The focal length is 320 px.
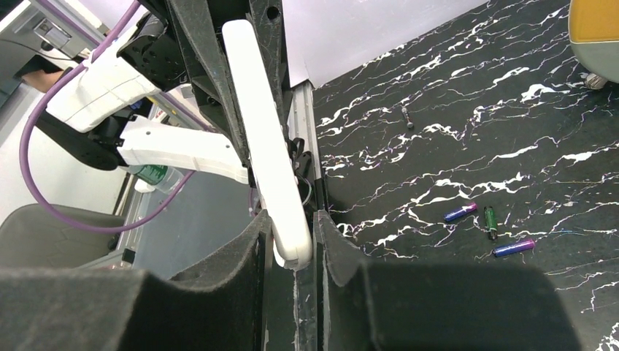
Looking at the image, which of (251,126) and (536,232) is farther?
(536,232)

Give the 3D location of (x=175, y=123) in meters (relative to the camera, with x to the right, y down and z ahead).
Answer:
(-0.316, -0.130, 0.740)

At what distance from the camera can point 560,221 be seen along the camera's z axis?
36.8 cm

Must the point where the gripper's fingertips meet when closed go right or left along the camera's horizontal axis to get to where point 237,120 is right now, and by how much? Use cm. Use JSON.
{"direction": "left", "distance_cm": 3.2}

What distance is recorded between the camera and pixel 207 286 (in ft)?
0.182

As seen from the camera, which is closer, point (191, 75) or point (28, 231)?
point (191, 75)

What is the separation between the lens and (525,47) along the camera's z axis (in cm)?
51.5

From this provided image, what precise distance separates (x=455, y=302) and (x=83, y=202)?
2.673 meters

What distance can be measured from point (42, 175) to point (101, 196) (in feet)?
1.219

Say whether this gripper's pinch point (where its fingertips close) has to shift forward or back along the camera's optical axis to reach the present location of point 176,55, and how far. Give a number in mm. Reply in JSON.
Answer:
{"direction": "forward", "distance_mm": 144}

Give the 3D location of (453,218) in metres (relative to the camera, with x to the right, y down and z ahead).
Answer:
(0.195, 0.054, 0.428)

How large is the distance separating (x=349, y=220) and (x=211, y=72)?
37.5 centimetres

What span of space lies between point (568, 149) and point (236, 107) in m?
0.440

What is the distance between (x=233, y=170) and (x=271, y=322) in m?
0.238

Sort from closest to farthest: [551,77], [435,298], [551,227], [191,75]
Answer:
[435,298], [191,75], [551,227], [551,77]

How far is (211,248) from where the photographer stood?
2.083 ft

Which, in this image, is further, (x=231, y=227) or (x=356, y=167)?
(x=231, y=227)

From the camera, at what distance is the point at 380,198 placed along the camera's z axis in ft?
1.647

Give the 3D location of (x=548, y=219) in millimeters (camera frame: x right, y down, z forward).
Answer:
(286, 49, 375)

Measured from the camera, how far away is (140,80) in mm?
334

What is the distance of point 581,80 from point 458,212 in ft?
0.851

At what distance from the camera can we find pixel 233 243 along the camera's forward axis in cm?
10.0

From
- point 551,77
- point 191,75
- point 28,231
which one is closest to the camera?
point 191,75

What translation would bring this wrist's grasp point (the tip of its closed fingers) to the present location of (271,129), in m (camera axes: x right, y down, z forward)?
(-0.010, -0.040, -0.004)

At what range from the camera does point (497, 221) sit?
1.317 feet

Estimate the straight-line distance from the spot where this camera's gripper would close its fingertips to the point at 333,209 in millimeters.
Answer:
391

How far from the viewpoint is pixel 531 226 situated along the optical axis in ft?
1.248
